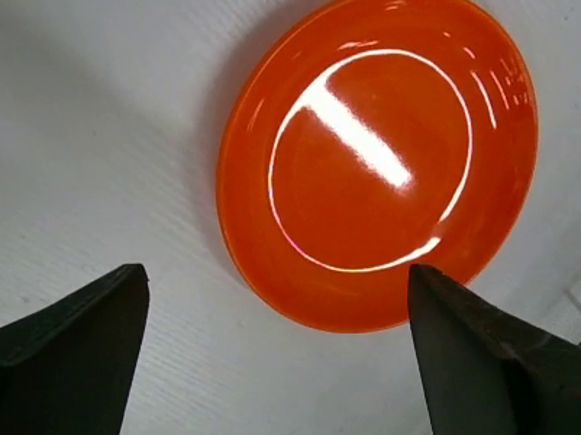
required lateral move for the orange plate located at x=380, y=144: Right.
